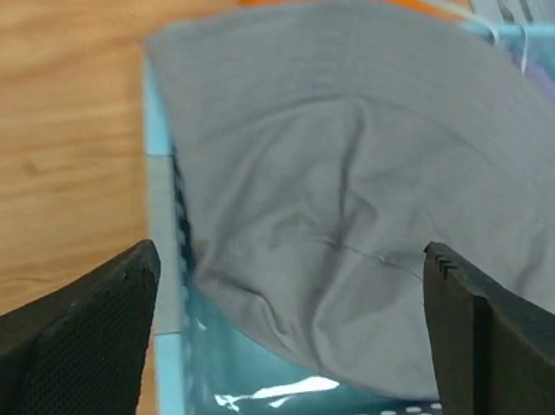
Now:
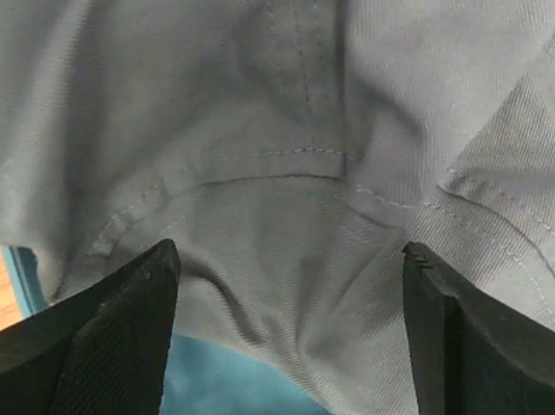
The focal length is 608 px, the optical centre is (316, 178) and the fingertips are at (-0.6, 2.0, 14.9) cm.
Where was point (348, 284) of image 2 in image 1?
[336, 301]
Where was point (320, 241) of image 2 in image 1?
[322, 278]
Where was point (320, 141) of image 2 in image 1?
[327, 226]
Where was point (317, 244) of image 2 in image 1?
[321, 279]
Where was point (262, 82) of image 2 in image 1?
[307, 194]
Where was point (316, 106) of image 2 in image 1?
[328, 209]
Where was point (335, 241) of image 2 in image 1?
[330, 277]
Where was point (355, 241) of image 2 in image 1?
[341, 276]
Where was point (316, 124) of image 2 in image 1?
[326, 218]
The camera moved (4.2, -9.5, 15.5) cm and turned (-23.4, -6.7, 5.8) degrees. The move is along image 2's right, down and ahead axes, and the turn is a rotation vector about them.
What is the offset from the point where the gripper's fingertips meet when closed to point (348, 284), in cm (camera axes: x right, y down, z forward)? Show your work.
Same point in image 1: (336, 301)
Lens distortion: small
Without the rotation = (336, 301) rotated by (23.4, 6.7, -5.8) degrees = (409, 43)
Disparity in y = 43 - 284 = -241 px
Pixels from centre = 43 - 178 = -135 px
Depth = (focal length * move down - pixels from centre * move ahead) / disparity = (608 * (-9.5) - (-135) * 15.5) / (-241) = (-5776 - (-2092.5)) / (-241) = -3683.5 / (-241) = 15.3 cm
Right of the camera = (x - centre x) * depth / focal length = (348 - 316) * 15.3 / 608 = 0.8 cm
Down from the camera = (y - centre y) * depth / focal length = (284 - 178) * 15.3 / 608 = 2.7 cm
Offset = (right, down, depth) - fingertips = (0.8, 2.7, 15.3) - (-0.6, 2.0, 14.9) = (1.4, 0.7, 0.4) cm
Between the fingers? yes
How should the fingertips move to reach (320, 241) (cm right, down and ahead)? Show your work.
Same point in image 1: (322, 278)
Lens distortion: small
Without the rotation = (322, 278) rotated by (23.4, 6.7, -5.8) degrees = (393, 21)
Disparity in y = 21 - 241 = -220 px
Pixels from centre = 21 - 178 = -157 px
Depth = (focal length * move down - pixels from centre * move ahead) / disparity = (608 * (-9.5) - (-157) * 15.5) / (-220) = (-5776 - (-2433.5)) / (-220) = -3342.5 / (-220) = 15.2 cm
Right of the camera = (x - centre x) * depth / focal length = (320 - 316) * 15.2 / 608 = 0.1 cm
Down from the camera = (y - centre y) * depth / focal length = (241 - 178) * 15.2 / 608 = 1.6 cm
Offset = (right, down, depth) - fingertips = (0.1, 1.6, 15.2) - (-0.6, 2.0, 14.9) = (0.7, -0.4, 0.3) cm
Between the fingers? yes
